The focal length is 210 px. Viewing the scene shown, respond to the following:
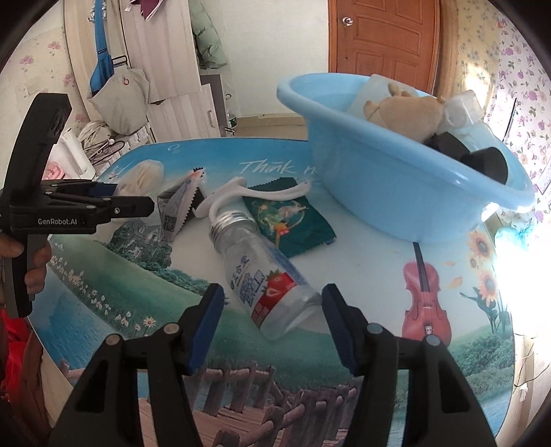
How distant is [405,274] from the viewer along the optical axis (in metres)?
0.132

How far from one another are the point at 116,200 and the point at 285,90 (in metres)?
0.153

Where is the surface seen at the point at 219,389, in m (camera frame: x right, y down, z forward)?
(-0.030, 0.090, 0.093)

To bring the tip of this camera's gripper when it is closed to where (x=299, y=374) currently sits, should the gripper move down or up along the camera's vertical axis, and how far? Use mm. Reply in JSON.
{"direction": "down", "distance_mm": 43}

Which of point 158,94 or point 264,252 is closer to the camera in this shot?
point 264,252

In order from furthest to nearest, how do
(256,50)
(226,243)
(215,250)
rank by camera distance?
(256,50)
(215,250)
(226,243)

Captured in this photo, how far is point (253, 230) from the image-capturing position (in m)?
0.134

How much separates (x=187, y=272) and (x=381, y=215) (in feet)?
0.483

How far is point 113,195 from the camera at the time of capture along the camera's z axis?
18.2 centimetres

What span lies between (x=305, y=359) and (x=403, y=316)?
0.071 meters

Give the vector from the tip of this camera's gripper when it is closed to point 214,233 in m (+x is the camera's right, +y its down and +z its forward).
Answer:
(-0.040, -0.035, 0.008)

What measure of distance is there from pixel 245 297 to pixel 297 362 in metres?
0.049

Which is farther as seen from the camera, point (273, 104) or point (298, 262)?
point (273, 104)

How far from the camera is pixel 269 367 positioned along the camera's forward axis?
10.2 cm

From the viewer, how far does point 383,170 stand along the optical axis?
0.100m

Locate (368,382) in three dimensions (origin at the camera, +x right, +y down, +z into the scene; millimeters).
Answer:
(30, 47, 48)

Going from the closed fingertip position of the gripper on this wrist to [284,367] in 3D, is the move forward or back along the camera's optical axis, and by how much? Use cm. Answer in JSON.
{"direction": "back", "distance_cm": 2.8}

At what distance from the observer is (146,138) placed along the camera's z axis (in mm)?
806

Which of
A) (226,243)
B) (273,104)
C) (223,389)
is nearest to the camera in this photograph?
(223,389)

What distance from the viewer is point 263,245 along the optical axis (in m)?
0.121

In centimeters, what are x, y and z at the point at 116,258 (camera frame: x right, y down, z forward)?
(-14.6, 2.5, 15.7)

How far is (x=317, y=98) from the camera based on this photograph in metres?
0.192

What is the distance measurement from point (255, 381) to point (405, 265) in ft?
0.430

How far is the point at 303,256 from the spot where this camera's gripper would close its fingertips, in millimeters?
34

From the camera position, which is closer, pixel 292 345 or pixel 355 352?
pixel 355 352

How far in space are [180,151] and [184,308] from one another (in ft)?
0.783

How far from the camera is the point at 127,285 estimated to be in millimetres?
138
